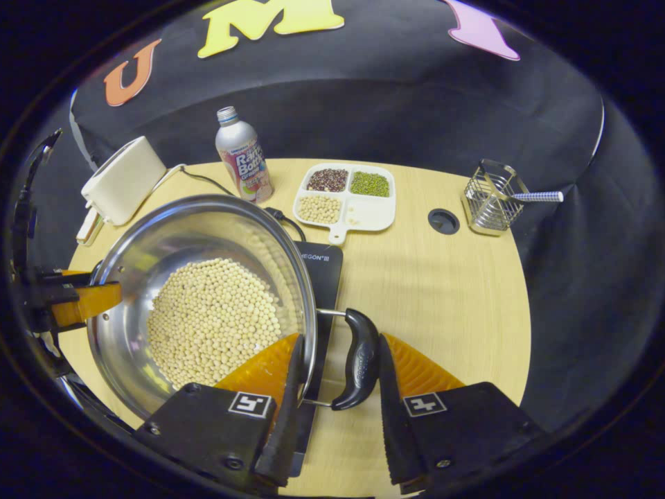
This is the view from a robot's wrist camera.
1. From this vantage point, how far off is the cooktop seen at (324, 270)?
Approximately 0.24m.
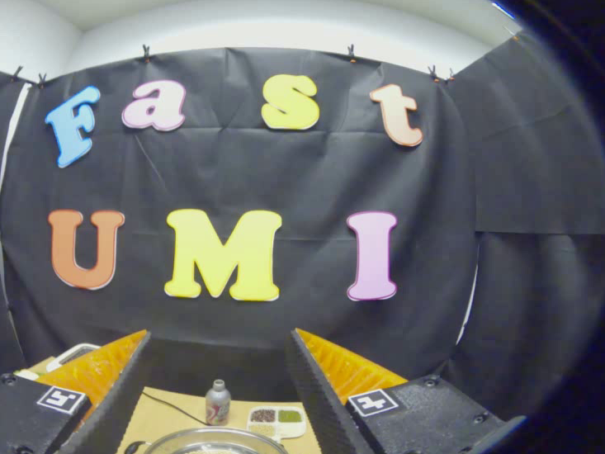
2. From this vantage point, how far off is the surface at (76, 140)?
Approximately 0.70m.
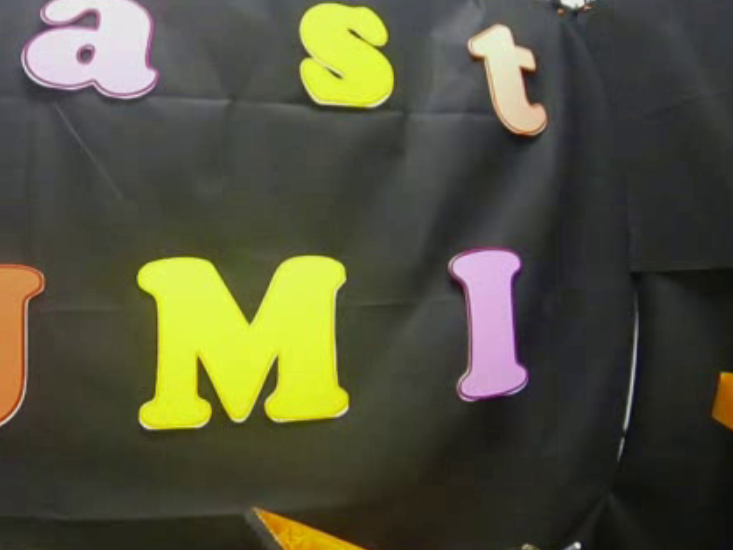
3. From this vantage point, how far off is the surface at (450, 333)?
Approximately 1.00m.
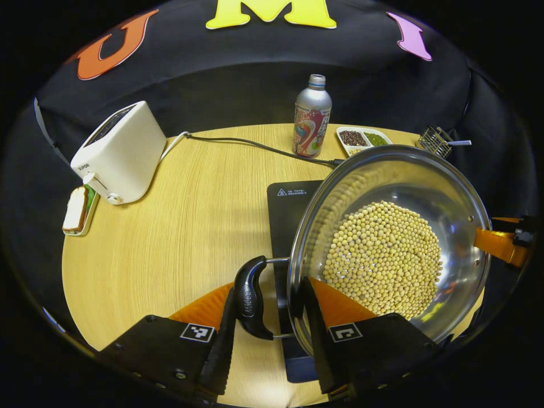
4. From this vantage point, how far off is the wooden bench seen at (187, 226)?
Approximately 0.26m.
